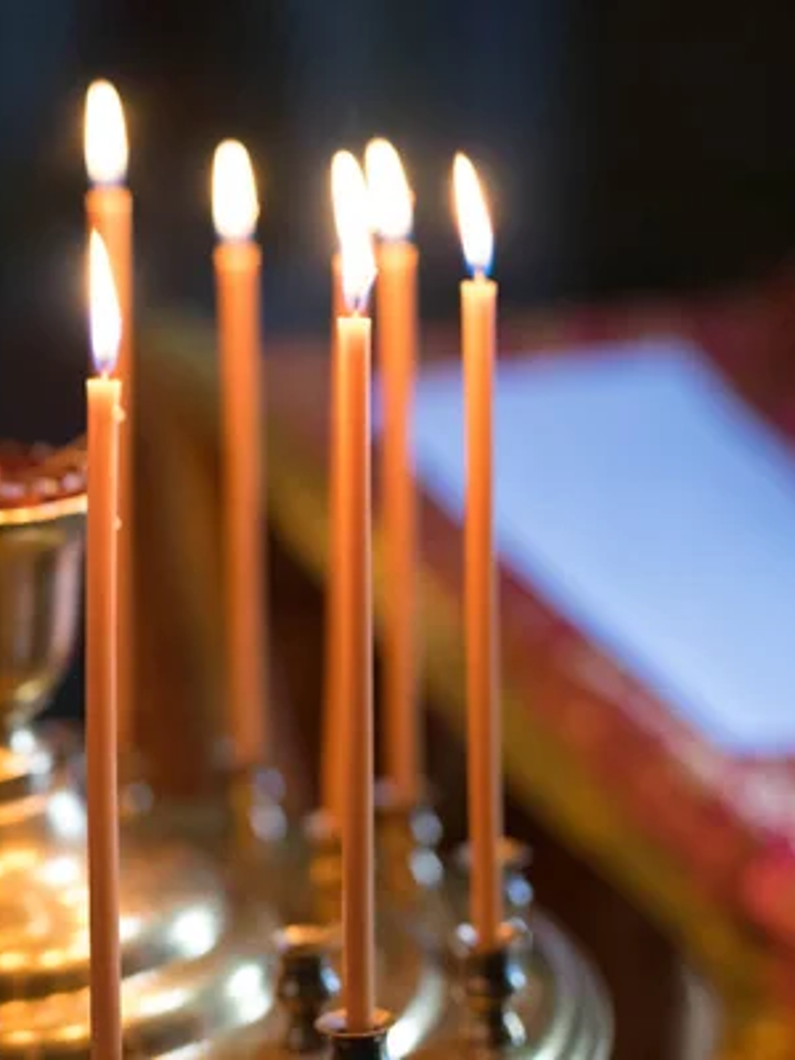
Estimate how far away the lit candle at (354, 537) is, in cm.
83.8
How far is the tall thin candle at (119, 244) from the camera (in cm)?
98.4
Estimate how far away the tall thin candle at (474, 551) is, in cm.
88.6
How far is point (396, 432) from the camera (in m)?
0.984
